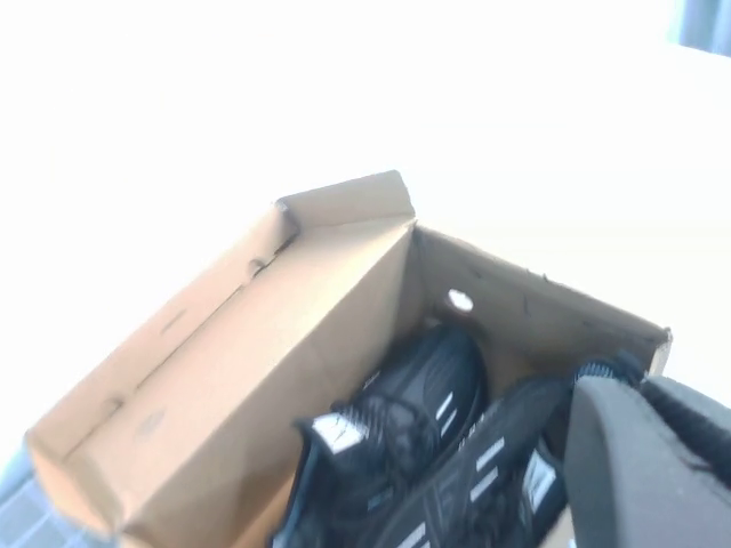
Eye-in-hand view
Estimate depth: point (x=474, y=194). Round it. about 74 cm
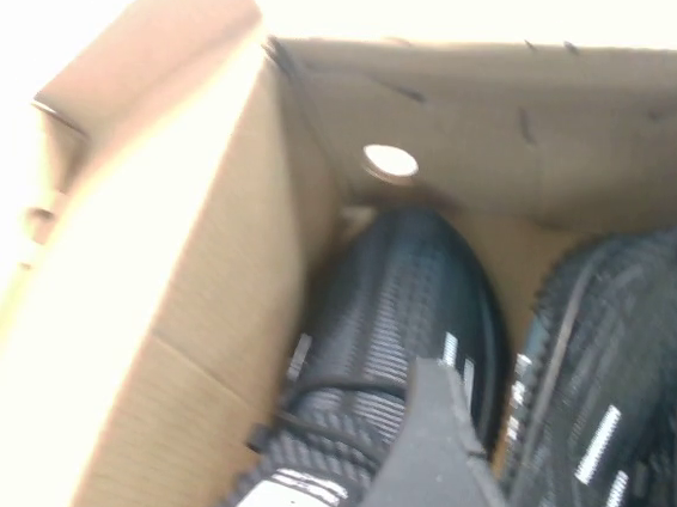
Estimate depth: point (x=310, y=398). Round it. about 29 cm
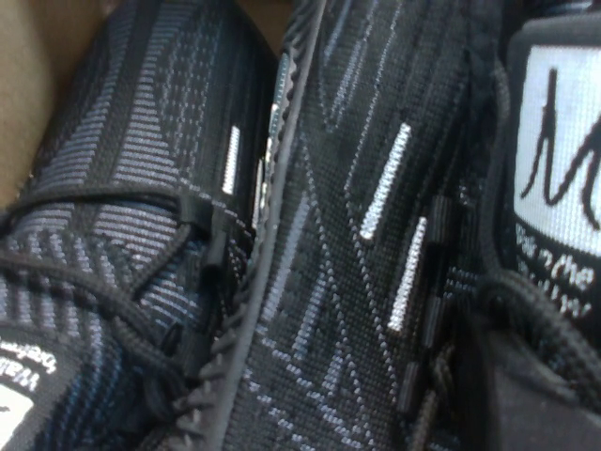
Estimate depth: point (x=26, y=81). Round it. about 21 cm
